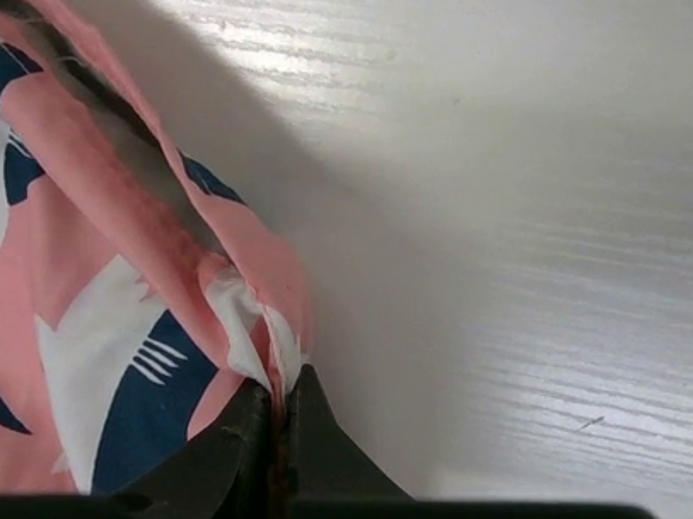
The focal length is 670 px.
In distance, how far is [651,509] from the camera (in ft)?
0.65

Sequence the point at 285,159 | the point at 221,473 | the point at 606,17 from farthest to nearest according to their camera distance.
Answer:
the point at 285,159 > the point at 606,17 > the point at 221,473

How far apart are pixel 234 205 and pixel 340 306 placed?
0.156 feet

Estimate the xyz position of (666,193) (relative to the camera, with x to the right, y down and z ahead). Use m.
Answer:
(0.079, -0.016, 0.169)

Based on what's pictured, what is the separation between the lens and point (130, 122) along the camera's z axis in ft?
0.58

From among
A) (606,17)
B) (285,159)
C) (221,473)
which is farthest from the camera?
(285,159)

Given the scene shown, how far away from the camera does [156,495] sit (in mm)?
75

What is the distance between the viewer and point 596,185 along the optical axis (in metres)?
0.17

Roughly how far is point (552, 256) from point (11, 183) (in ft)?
0.47

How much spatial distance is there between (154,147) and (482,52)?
0.09 meters

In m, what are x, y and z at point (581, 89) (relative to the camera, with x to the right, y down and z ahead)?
(0.056, -0.040, 0.164)

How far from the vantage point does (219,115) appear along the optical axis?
0.581ft

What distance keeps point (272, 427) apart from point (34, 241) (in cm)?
9.9

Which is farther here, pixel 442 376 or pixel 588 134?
pixel 442 376

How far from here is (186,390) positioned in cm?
16.1

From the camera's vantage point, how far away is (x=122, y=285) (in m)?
0.17

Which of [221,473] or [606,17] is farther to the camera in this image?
[606,17]

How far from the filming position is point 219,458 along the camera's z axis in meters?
0.09

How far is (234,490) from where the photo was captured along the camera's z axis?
78 mm

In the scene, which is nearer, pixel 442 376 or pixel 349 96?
pixel 349 96

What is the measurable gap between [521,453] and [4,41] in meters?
0.18

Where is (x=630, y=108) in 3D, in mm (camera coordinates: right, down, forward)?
(67, -36, 164)

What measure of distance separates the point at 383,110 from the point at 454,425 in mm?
94
